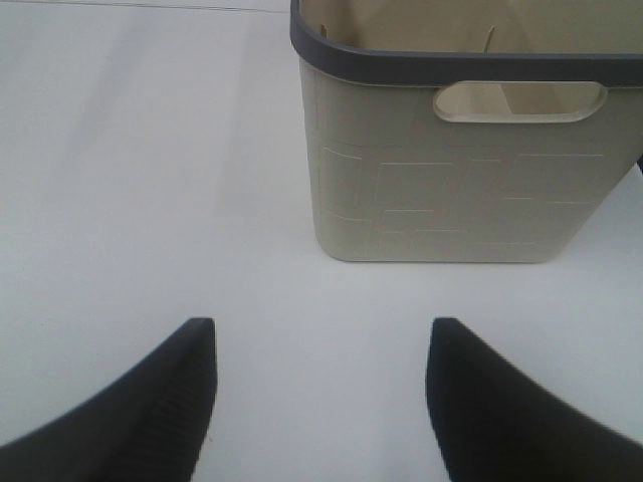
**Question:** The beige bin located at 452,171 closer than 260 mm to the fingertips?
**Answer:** yes

